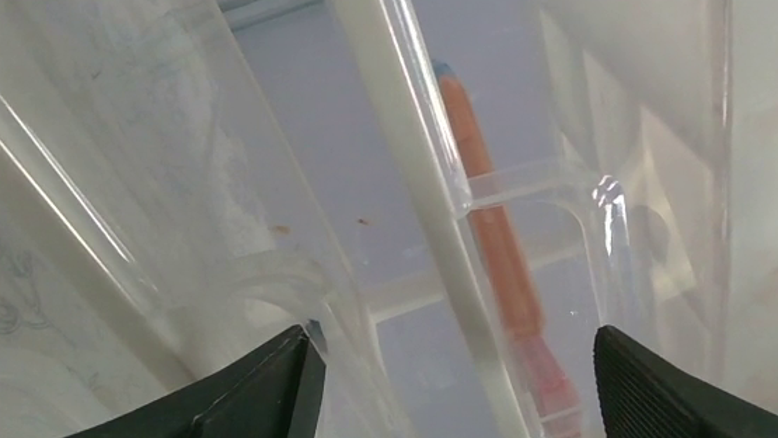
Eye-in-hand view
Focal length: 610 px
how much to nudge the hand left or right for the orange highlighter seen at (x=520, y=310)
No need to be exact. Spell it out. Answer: right by nineteen millimetres
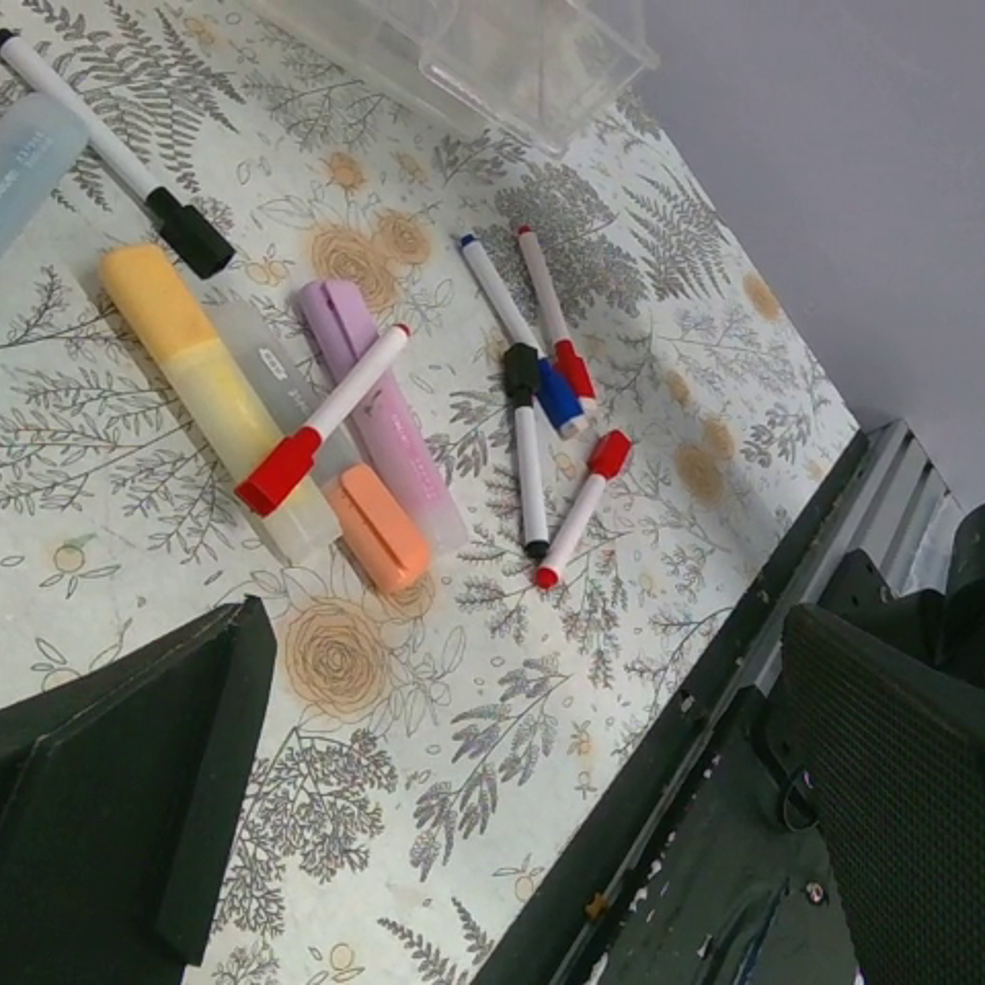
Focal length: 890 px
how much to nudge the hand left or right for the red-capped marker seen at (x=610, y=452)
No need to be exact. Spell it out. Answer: right by thirty-nine millimetres
